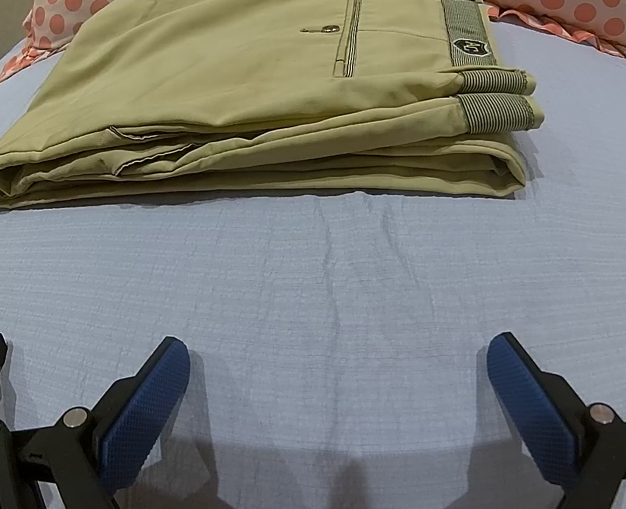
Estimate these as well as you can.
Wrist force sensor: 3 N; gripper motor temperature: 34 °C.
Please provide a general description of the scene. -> A folded olive-khaki garment with striped trim lies on a pale, slightly wrinkled sheet. Parts of ruffled, polka-dotted items appear at the upper corners, and the two fingers of a gripper extend into view from below.
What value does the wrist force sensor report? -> The wrist force sensor reports 3 N.
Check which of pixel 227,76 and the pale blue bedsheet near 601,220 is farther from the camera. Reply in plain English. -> Comparing how far pixel 227,76 and the pale blue bedsheet near 601,220 are from the camera, the farther is pixel 227,76.
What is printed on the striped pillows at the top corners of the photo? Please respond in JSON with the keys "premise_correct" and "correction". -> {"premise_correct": false, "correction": "The items at the top corners are patterned with polka dots, not stripes."}
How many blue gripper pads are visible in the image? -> There are two blue gripper pads visible.
